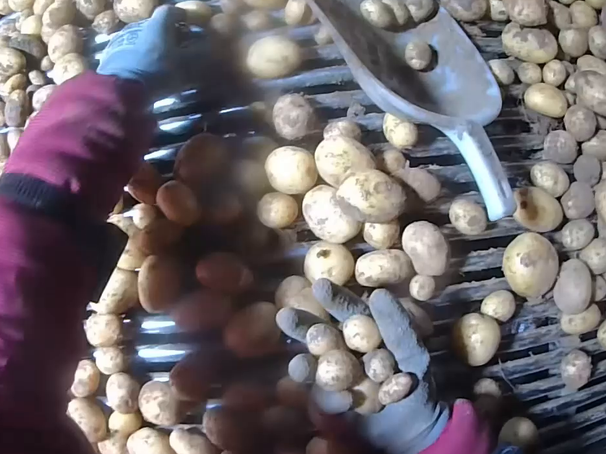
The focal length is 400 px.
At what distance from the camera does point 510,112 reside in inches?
15.27

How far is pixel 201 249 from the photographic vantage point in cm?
36.8

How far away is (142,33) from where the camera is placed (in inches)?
12.24

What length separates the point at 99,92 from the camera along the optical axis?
247mm

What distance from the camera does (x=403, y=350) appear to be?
281mm

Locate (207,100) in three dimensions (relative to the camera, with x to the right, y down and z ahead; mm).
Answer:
(-100, -138, 407)

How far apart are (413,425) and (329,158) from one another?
0.237 m

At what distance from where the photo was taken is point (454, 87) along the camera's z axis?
0.385 metres

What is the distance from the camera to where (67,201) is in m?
0.227

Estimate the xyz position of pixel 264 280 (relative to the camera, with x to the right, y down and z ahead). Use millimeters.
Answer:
(-37, 52, 380)

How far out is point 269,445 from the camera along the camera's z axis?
0.352m

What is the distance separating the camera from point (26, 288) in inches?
7.18

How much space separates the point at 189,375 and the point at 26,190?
0.235m

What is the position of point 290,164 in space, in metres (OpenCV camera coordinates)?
(-0.011, -0.056, 0.357)

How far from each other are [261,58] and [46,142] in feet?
0.756
